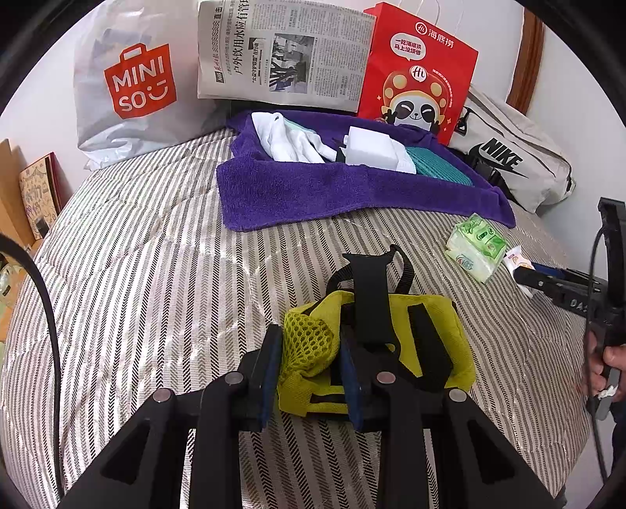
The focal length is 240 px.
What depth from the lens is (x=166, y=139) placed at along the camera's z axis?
0.260 meters

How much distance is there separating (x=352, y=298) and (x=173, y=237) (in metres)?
0.140

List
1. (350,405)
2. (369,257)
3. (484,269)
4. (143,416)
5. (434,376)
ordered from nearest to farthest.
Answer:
(143,416) < (350,405) < (434,376) < (369,257) < (484,269)

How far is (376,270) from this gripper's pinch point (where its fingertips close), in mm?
56

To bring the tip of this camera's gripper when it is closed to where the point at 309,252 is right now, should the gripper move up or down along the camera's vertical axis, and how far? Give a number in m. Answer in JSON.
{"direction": "up", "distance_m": 0.049}

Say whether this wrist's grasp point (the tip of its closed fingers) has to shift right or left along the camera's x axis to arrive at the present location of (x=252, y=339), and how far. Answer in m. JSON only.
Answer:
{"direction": "left", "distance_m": 0.031}

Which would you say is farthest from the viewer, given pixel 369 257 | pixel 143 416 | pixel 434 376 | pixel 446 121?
pixel 446 121

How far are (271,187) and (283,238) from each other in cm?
4.2

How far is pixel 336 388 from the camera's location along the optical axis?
0.332ft

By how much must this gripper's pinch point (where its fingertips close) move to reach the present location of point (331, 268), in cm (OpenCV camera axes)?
(1.5, -3.7, 3.4)

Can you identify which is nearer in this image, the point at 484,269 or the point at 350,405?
the point at 350,405

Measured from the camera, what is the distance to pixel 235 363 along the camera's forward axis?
11.4 cm

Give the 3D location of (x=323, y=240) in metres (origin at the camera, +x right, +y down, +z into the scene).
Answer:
(0.011, -0.024, 0.182)

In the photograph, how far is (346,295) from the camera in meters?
0.131

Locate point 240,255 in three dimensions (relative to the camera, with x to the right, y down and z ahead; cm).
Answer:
(-4.7, -1.2, 16.1)

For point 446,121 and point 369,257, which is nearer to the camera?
point 369,257

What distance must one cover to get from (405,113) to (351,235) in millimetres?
334

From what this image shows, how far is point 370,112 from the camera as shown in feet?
1.122

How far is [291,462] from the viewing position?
84mm

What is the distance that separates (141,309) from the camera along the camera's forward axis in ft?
0.397

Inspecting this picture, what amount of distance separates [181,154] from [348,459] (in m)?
0.353

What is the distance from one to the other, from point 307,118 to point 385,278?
0.987ft

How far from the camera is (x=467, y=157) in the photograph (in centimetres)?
38.2

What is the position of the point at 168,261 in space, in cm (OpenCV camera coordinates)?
(-9.8, -0.8, 14.8)

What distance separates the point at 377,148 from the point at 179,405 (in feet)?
0.847

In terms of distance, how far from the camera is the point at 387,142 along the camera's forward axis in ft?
0.766

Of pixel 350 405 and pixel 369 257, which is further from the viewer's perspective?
pixel 369 257
